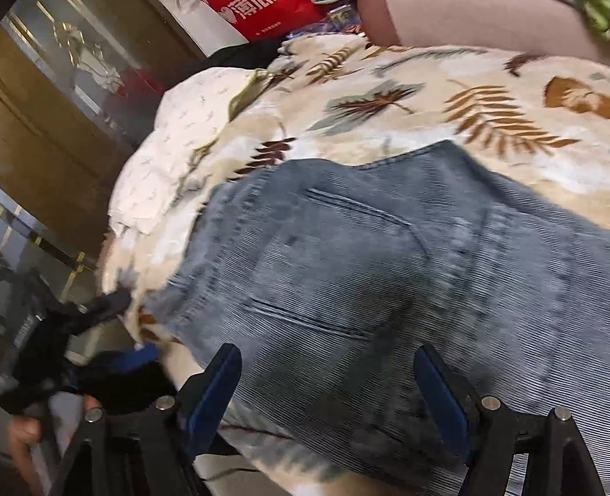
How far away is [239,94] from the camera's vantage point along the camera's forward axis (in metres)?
0.487

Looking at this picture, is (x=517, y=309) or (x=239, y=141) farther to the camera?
(x=239, y=141)

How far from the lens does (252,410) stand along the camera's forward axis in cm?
14.7

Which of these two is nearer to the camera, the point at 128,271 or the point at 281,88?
the point at 128,271

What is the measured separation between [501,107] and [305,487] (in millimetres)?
361

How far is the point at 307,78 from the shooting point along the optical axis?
1.388 ft

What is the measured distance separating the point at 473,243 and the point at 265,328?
138 mm

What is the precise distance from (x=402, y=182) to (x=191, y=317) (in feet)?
0.612

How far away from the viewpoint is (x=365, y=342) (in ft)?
0.454

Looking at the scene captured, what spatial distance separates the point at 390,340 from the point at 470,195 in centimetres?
10.9

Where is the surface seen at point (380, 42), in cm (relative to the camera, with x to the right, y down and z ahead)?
(15.6, -46.6, 46.9)

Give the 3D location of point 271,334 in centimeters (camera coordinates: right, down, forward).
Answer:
(-2.1, 5.3, 16.4)

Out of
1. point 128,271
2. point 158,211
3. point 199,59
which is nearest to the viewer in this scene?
point 128,271

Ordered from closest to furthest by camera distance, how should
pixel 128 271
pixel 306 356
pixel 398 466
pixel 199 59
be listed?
pixel 398 466 → pixel 306 356 → pixel 128 271 → pixel 199 59

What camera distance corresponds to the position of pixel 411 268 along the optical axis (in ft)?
0.485

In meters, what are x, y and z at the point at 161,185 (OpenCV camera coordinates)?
(-0.247, -0.111, 0.418)

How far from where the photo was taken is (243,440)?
14.1 cm

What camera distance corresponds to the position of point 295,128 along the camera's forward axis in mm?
335

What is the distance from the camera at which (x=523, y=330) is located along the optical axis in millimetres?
100

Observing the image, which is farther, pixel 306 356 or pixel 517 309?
pixel 306 356

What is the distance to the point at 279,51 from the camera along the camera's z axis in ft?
1.968

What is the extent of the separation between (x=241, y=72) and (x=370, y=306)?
0.564 metres

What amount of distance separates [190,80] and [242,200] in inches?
23.38
